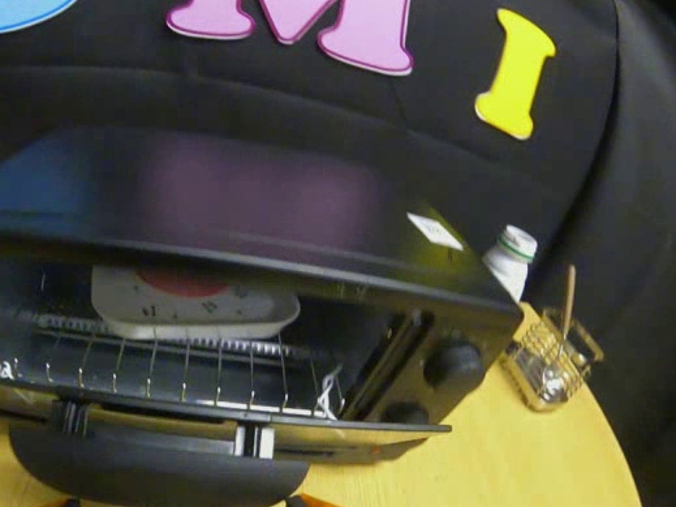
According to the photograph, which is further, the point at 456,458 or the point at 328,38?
the point at 328,38

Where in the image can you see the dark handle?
(158, 473)

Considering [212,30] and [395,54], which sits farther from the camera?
[395,54]

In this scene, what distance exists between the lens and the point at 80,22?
44.0 centimetres

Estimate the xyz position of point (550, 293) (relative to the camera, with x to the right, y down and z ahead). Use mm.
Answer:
(563, 82, 1010)

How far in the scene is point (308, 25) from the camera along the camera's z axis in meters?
0.563

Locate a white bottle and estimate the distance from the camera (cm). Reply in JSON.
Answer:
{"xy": [509, 258], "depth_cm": 43.1}

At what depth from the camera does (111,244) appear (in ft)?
0.533

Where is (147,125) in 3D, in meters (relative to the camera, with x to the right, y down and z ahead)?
(-0.256, -0.226, 0.559)

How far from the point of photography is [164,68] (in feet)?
1.728

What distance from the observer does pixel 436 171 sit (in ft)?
2.539

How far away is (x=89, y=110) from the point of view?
51.1cm

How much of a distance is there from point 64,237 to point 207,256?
64mm

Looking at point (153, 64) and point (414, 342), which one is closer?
point (414, 342)

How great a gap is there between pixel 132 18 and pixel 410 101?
448 mm

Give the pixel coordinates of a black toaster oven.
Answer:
[190, 226]

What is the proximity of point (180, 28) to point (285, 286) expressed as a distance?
1.740 ft

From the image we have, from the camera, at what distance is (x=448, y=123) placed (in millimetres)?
730

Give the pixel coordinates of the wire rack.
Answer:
(179, 362)

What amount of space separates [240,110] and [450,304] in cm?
50.7

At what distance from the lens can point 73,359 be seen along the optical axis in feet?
0.805
